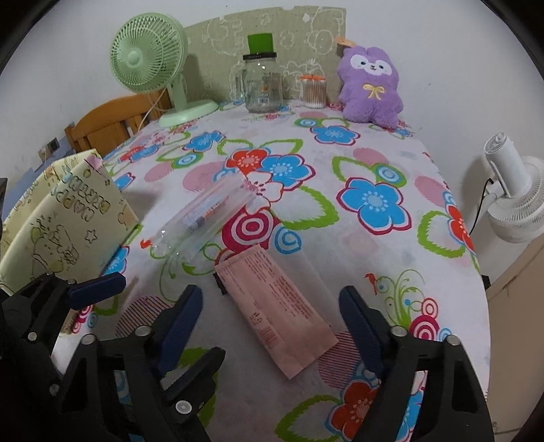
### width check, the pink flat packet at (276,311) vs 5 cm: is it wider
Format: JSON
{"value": false}

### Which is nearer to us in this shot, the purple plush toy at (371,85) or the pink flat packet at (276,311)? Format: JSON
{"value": "pink flat packet"}

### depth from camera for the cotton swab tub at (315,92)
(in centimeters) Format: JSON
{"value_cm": 38.3}

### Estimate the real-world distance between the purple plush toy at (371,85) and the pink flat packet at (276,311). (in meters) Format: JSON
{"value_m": 0.420}

